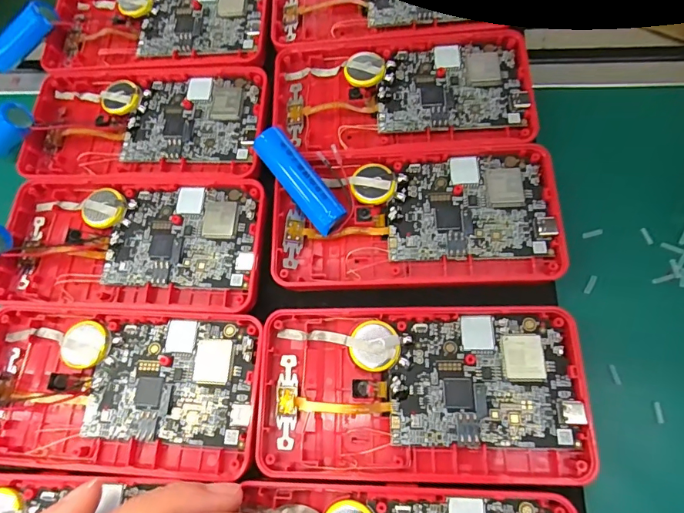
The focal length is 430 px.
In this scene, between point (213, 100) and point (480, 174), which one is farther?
point (213, 100)

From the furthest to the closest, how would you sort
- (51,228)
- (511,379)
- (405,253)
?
1. (51,228)
2. (405,253)
3. (511,379)

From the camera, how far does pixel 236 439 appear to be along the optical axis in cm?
16.6

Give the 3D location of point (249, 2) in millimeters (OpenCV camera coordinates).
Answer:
(-51, -138, 233)

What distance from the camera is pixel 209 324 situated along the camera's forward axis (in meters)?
0.181

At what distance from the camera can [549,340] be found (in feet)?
0.545

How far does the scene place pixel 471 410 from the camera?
160 millimetres

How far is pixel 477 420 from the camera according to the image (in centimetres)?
15.8

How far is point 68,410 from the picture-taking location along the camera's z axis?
0.179 metres

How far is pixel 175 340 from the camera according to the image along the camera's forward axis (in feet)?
0.590

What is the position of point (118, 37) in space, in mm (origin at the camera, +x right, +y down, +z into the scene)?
(-125, -122, 239)

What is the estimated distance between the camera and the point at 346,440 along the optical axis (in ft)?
0.540

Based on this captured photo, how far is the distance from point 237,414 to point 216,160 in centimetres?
11.7

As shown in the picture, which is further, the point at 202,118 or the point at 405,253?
the point at 202,118

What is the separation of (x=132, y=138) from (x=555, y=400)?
22.3 centimetres

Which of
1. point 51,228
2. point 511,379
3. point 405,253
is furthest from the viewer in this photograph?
point 51,228

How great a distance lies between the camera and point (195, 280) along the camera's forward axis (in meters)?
0.188

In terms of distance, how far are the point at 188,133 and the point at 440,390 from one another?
0.549ft

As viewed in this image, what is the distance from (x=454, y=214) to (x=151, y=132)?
15.4 centimetres

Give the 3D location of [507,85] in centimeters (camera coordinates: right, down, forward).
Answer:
(7.9, -8.1, 20.3)

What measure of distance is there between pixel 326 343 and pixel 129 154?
13.5cm

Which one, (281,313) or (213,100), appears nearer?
(281,313)

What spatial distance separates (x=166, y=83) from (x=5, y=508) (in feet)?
0.650
